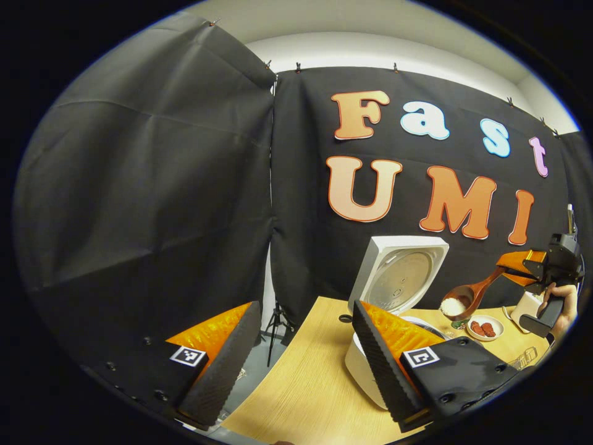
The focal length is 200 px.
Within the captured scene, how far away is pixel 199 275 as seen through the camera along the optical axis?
23.43 inches

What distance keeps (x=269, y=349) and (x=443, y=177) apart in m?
1.67

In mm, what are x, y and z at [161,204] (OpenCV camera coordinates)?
(-371, -57, 449)

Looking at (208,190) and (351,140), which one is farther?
(351,140)

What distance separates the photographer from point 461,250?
0.66m

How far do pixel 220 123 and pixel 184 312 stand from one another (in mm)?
766

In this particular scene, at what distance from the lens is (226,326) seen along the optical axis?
4.12 inches

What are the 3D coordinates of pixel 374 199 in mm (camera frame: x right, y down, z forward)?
(347, -118, 826)

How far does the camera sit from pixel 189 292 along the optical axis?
54.6 cm

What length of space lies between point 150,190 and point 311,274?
0.95 metres

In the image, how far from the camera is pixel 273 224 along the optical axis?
3.472 ft

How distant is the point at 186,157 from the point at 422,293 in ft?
2.72

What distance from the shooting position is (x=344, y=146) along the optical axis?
0.85m

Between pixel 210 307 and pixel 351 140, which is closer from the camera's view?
pixel 210 307

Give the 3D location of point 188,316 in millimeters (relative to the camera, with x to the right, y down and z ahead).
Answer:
(-371, 357, 523)

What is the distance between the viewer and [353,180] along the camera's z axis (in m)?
0.86

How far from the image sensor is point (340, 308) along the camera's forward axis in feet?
2.55

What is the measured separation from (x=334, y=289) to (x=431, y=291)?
517mm

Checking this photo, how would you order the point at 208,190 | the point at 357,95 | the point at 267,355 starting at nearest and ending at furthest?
the point at 208,190
the point at 357,95
the point at 267,355

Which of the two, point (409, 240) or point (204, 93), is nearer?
point (409, 240)

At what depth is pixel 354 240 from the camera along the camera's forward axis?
89.4 centimetres

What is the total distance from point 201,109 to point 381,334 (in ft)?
2.53

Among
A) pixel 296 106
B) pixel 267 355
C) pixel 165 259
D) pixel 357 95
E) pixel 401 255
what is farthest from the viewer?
pixel 267 355
